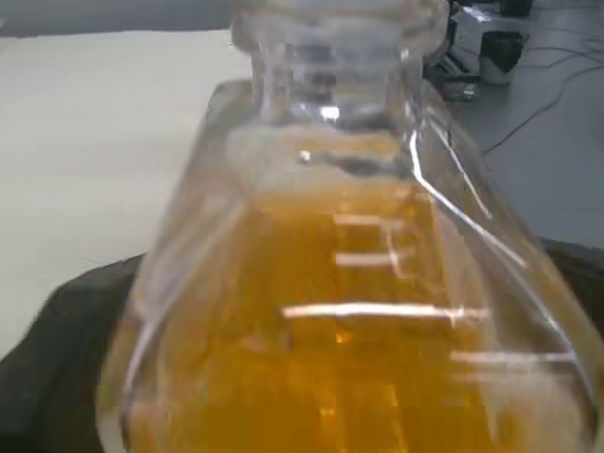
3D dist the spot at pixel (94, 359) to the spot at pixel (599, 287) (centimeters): 6.8
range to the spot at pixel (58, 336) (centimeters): 6.6
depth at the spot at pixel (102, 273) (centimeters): 8.4
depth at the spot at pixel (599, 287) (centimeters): 7.3
